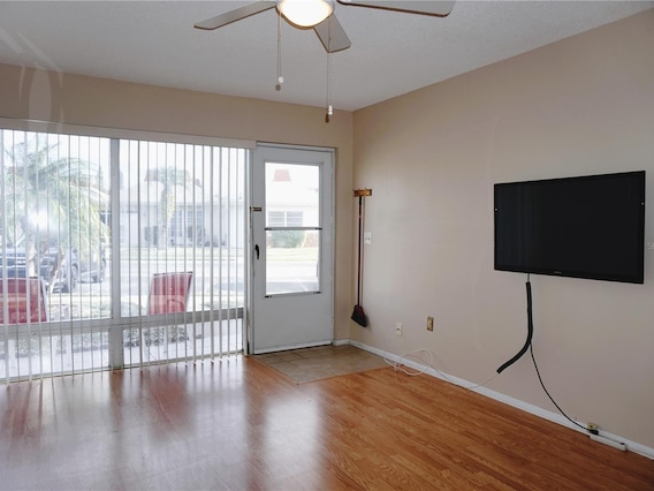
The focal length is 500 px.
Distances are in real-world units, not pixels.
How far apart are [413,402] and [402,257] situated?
147 cm

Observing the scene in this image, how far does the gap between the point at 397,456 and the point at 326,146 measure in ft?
11.0

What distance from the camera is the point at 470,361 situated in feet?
13.3

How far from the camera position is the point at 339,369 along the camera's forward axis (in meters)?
4.57

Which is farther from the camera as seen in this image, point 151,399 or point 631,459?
point 151,399

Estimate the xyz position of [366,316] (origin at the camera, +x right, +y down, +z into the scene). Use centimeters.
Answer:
(42, 74, 530)

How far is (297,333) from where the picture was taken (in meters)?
5.29

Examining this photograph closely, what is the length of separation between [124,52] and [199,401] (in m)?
2.56

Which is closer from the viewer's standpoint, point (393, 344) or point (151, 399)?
point (151, 399)

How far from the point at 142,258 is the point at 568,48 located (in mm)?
3662

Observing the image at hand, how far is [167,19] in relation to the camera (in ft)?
9.74

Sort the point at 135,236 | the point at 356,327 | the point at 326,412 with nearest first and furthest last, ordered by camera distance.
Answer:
the point at 326,412
the point at 135,236
the point at 356,327

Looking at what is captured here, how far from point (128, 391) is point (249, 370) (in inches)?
41.2

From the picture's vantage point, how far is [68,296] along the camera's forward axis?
13.5 ft

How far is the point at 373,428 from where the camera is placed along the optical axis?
327 cm

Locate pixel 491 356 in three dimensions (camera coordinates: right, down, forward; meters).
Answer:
(1.25, 0.85, 3.87)

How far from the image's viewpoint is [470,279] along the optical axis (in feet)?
13.2

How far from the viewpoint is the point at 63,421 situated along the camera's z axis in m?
3.26

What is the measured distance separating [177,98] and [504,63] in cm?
277

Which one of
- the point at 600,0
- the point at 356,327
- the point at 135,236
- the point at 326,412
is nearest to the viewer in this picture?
the point at 600,0

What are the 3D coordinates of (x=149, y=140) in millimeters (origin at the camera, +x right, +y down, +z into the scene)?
(-1553, -919, 4370)

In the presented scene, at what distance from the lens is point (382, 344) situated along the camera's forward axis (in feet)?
16.6
